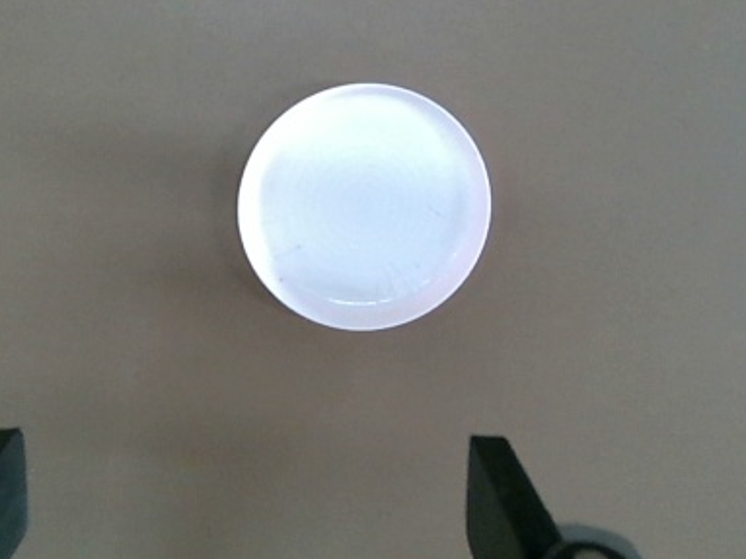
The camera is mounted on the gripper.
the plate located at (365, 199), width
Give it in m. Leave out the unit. 0.187
